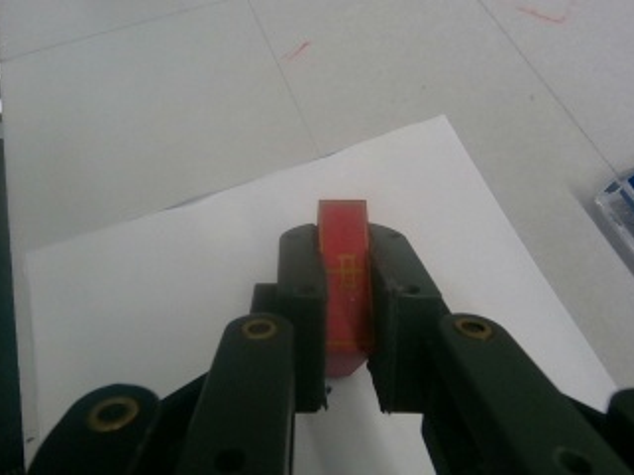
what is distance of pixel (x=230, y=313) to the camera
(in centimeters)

It's 12.7 cm away.

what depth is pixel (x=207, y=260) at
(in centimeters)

Somewhere near 13.4 cm.

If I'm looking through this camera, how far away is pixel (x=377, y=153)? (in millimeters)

It's roughly 151 mm from the lens.

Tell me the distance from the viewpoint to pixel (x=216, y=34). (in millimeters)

It's roughly 176 mm from the lens.

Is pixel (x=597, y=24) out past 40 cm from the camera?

No

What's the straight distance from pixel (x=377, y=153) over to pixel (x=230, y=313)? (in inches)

It comes to 2.9 in.

